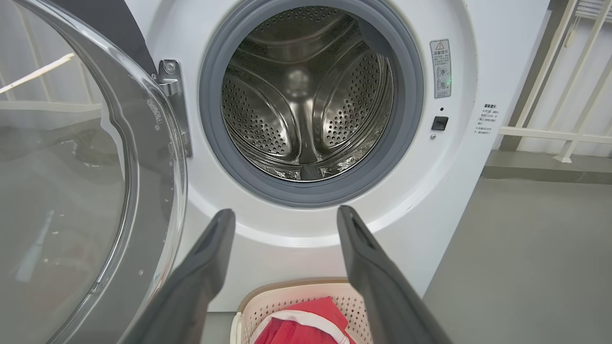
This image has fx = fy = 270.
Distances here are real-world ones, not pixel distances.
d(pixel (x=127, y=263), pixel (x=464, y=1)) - 493 millimetres.
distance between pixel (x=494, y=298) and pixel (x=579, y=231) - 602 millimetres.
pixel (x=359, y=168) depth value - 474 millimetres.
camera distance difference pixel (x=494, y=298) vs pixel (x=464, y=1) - 362 millimetres.
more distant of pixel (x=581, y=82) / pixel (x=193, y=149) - Pixel (x=581, y=82).
